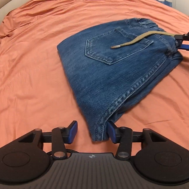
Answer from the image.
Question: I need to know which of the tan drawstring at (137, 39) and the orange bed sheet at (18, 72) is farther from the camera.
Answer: Looks like the orange bed sheet.

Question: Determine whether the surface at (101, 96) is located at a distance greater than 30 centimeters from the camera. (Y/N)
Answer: N.

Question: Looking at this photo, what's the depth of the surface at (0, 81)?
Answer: Maybe 0.294 meters.

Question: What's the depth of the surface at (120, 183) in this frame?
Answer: Its depth is about 0.038 meters.

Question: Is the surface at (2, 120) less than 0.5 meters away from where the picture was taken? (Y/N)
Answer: Y.

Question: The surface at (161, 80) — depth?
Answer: The surface at (161, 80) sits about 0.207 meters away.

